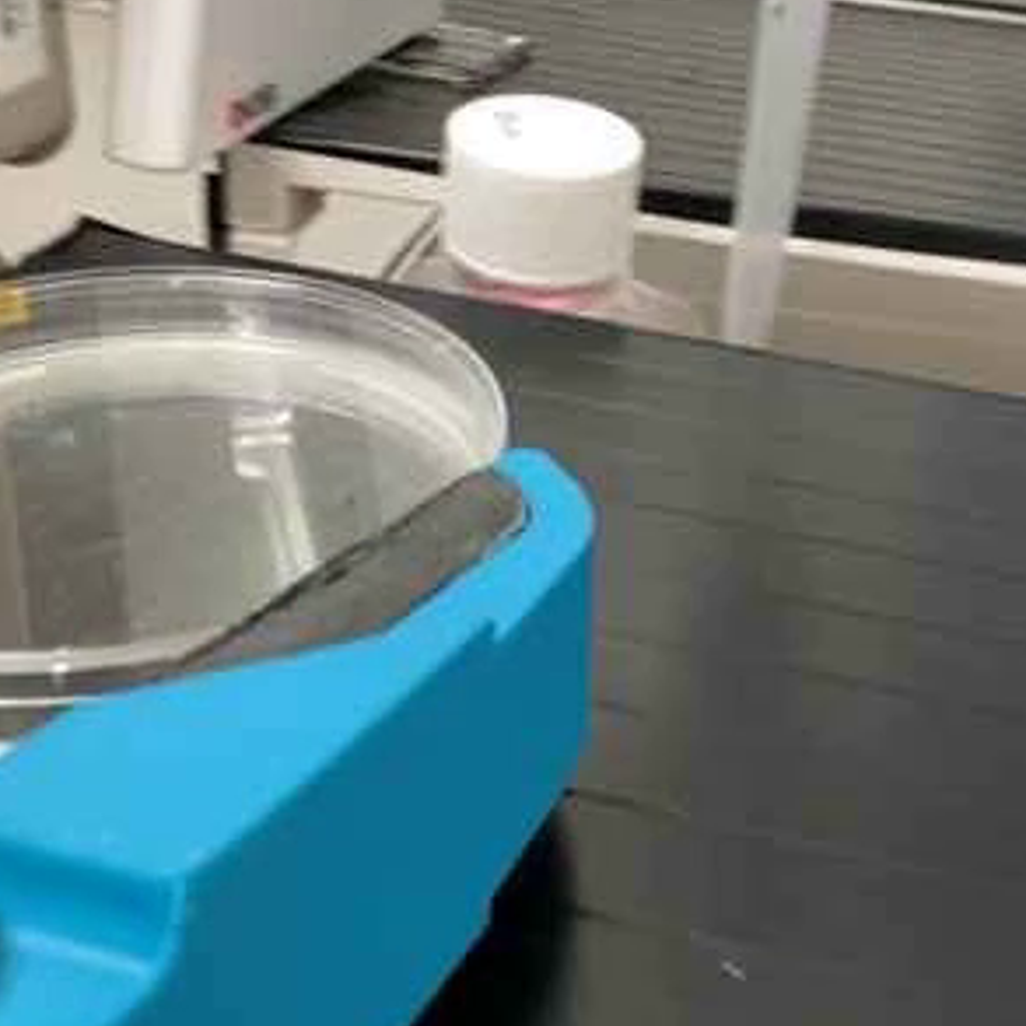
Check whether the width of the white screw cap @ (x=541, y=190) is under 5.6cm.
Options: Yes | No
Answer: Yes
